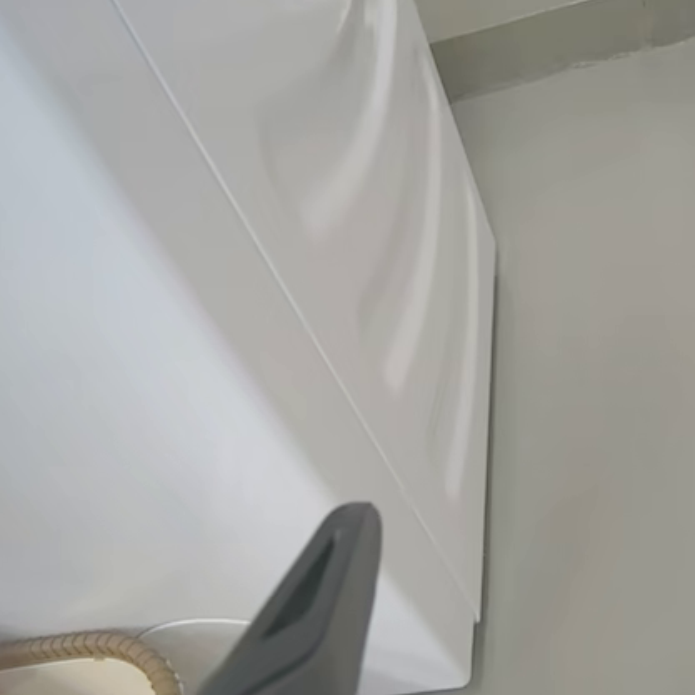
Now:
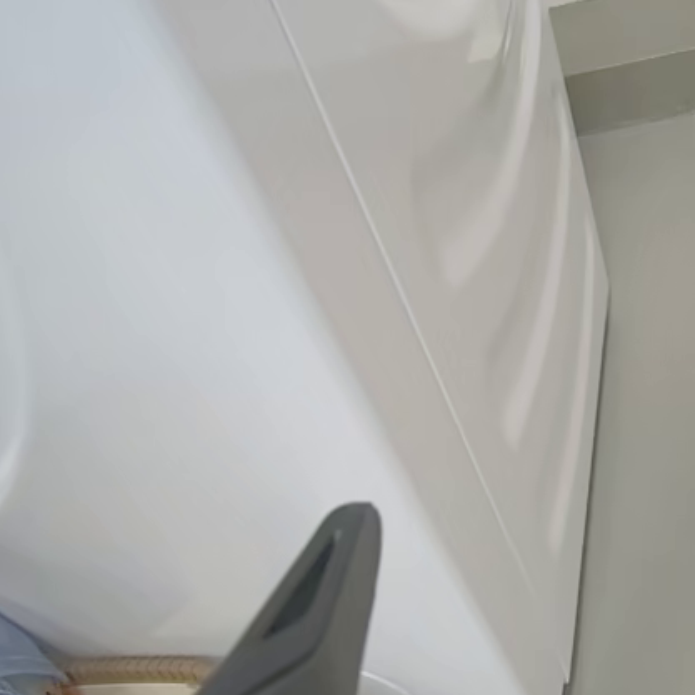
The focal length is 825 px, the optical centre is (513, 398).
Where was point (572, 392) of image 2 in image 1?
[461, 343]
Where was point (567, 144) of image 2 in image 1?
[436, 103]
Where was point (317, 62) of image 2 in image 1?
[142, 13]
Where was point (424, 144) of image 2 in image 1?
[271, 96]
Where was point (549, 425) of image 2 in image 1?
[437, 374]
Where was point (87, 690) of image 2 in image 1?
out of view
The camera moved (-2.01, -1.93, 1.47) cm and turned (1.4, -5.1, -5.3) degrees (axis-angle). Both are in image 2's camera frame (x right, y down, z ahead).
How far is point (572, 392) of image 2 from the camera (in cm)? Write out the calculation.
Match in image 1: (461, 343)
Lens distortion: small
With the camera's turn undone = (461, 343) rotated by (-1.4, 5.1, 5.3) degrees = (539, 362)
Disparity in x = 539 - 572 = -33 px
Pixels from centre = 539 - 513 = 26 px
Depth = (focal length * move right - pixels from centre * move ahead) / disparity = (825 * (-2.01) - 26 * 1.47) / (-33) = (-1658.25 - 38.22) / (-33) = -1696.47 / (-33) = 51.4 cm
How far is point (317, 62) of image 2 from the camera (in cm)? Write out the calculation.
Match in image 1: (142, 13)
Lens distortion: too large to triangulate
Estimated depth: about 23.4 cm
